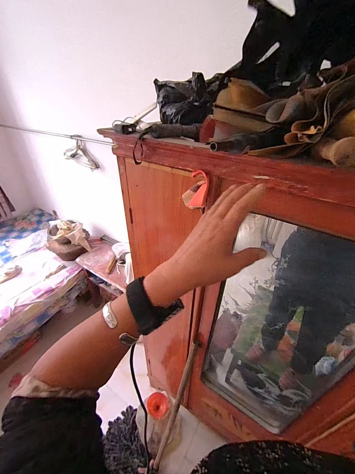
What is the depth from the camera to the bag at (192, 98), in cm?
69.8
